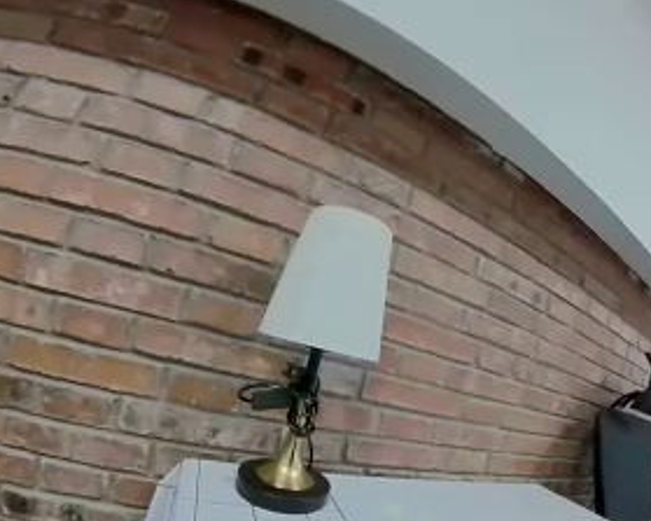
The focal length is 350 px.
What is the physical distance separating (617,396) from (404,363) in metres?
0.84

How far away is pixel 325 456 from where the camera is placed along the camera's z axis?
1.788 ft

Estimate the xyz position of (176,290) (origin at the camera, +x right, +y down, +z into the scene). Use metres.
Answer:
(-0.218, 0.036, 0.521)

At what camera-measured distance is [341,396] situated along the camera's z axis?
56.9 cm

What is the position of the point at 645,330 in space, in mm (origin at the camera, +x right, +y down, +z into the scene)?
(1095, 170, 906)

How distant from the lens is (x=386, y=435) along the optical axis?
583mm

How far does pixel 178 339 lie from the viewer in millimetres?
511

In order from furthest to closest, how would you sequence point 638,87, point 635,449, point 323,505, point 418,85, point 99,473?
point 638,87
point 635,449
point 418,85
point 99,473
point 323,505

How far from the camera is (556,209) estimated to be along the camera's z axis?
78.3 cm

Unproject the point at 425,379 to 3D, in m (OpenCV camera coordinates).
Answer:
(0.188, 0.221, 0.622)

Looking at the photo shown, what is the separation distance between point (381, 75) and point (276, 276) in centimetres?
42.3

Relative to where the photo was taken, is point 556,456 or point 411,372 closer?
point 411,372

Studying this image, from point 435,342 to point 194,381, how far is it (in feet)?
1.41

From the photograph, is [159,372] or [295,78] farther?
[295,78]

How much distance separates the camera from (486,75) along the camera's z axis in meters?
0.57

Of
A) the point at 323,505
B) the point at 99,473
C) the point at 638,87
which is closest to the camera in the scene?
the point at 323,505

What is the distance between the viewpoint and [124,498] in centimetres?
44.4

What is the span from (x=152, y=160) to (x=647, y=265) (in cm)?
115.7

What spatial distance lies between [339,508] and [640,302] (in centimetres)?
117.6

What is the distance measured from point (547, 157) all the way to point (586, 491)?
101.9cm

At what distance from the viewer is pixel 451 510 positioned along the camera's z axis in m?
0.44

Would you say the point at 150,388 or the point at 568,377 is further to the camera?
the point at 568,377

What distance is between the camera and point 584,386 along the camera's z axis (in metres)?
0.77
